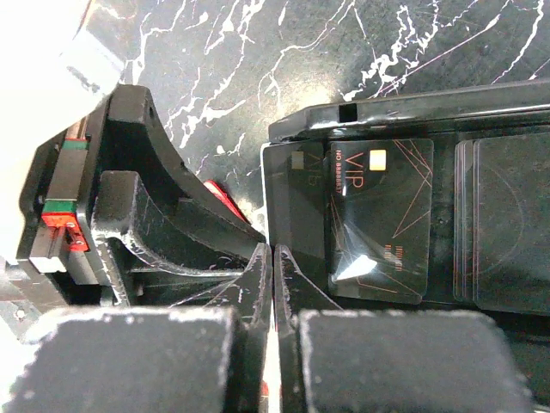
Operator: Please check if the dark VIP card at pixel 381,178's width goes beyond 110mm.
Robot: Nope
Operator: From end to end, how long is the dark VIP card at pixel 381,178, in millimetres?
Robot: 91mm
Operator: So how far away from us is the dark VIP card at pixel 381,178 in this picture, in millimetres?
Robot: 183mm
